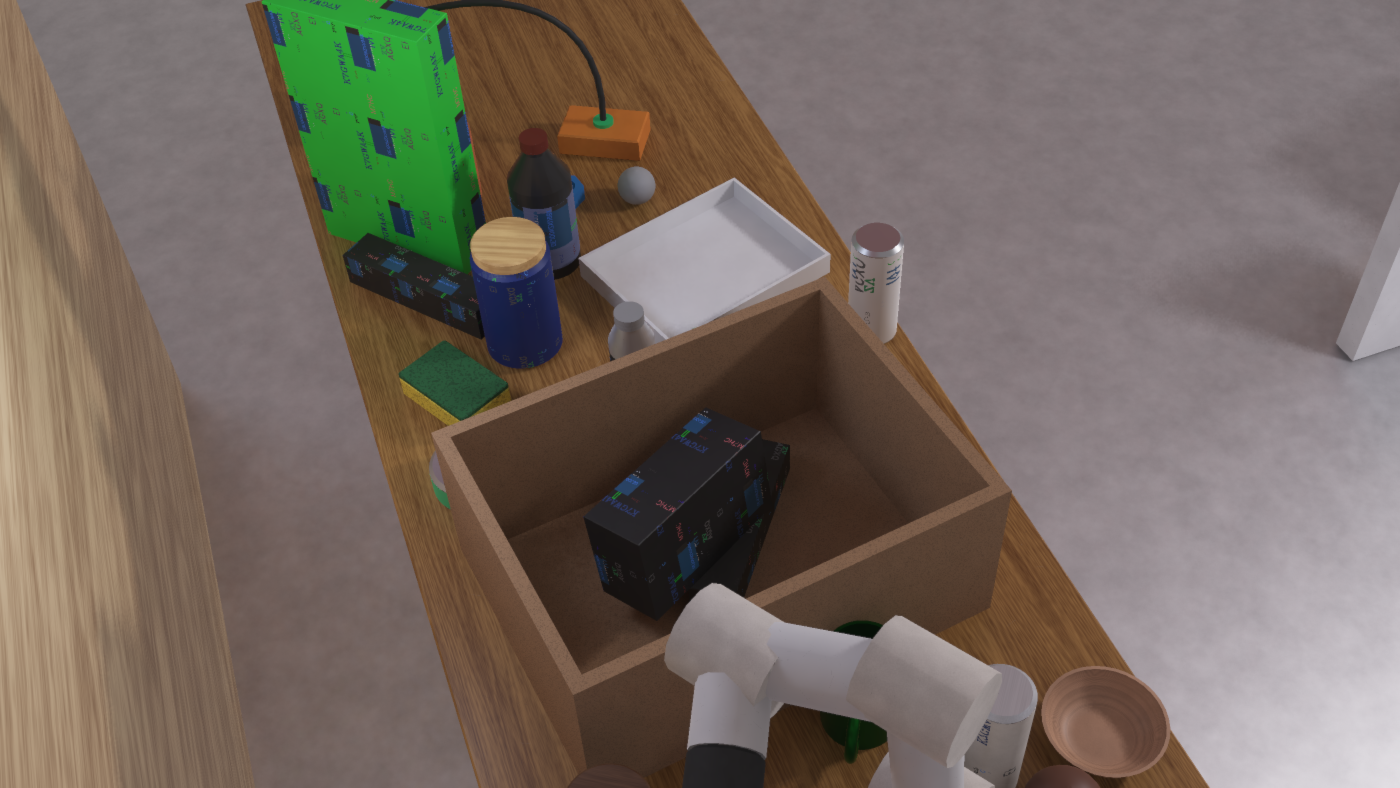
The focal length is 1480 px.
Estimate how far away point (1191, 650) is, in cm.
209.9
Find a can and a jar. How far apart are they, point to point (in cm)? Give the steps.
Can: at (876, 277), depth: about 150.7 cm
Jar: at (516, 292), depth: about 149.3 cm
Gap in the image plane: about 36.4 cm
Depth gap = 150.7 - 149.3 = 1.4 cm
Straight-line distance = sqrt(gap in the image plane^2 + depth gap^2) = sqrt(36.4^2 + 1.4^2) = 36.4 cm
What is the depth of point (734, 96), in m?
1.895
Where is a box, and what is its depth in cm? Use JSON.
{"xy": [382, 121], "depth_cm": 155.7}
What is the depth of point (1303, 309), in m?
2.550
